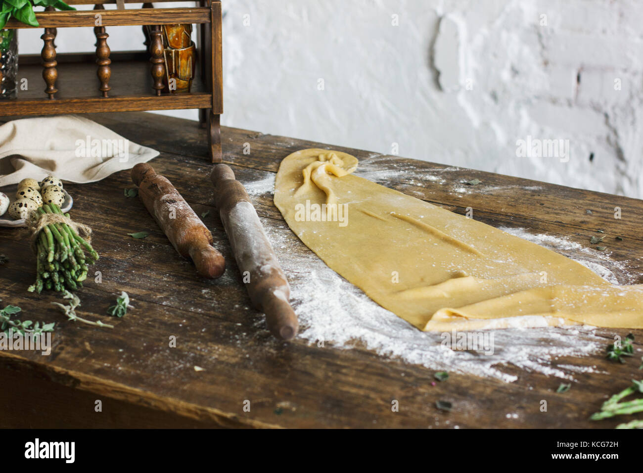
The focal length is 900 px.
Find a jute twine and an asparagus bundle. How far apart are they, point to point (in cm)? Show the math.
Jute twine: at (50, 218), depth ≈ 103.9 cm
Asparagus bundle: at (60, 255), depth ≈ 102.3 cm
Difference across the image ≈ 4.4 cm
Depth difference = 103.9 − 102.3 = 1.6 cm
Distance = √(difference across the image² + depth difference²) = √(4.4² + 1.6²) = 4.7 cm
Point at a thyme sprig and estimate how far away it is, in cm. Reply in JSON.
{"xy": [72, 310], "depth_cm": 100.3}
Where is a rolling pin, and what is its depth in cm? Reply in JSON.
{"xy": [254, 254], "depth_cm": 105.8}
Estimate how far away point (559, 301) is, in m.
1.033
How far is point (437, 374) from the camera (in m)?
0.922
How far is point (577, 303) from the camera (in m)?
1.033
